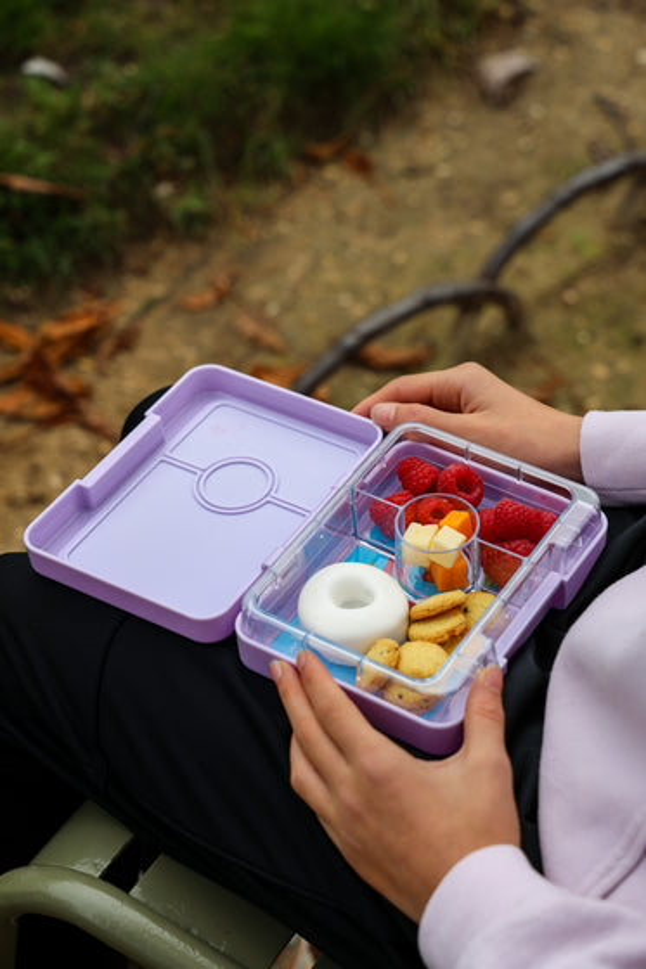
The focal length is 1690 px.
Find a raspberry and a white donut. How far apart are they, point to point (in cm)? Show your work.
Raspberry: at (522, 521), depth ≈ 85.4 cm
White donut: at (354, 606), depth ≈ 82.6 cm
Difference in the image plane ≈ 9.5 cm
Depth difference = 85.4 − 82.6 = 2.8 cm
Straight-line distance = √(difference in the image plane² + depth difference²) = √(9.5² + 2.8²) = 9.9 cm
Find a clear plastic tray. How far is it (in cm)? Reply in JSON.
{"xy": [374, 549], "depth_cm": 87.6}
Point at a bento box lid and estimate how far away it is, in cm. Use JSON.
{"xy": [198, 500], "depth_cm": 88.8}
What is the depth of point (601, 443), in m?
0.868
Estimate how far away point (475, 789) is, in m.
0.735
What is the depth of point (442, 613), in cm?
81.8
